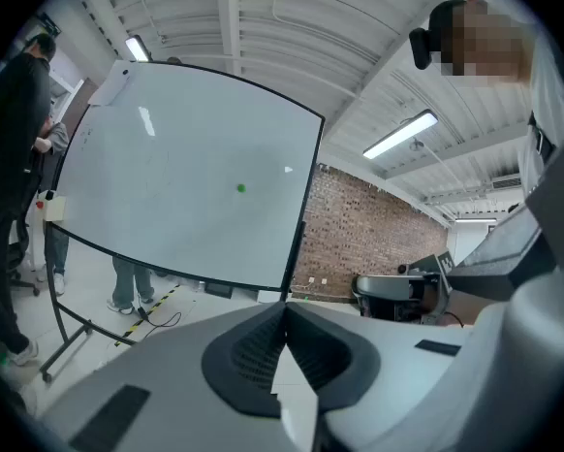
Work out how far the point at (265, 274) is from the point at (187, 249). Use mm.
About 349 mm apart.
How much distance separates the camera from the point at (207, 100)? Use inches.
Somewhere near 19.8 in.
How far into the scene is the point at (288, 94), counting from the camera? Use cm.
Roughly 180.9 cm from the viewpoint.
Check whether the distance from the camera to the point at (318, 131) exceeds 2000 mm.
No
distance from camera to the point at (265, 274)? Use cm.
Roughly 64.5 cm.
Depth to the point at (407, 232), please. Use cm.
Its depth is about 308.8 cm.
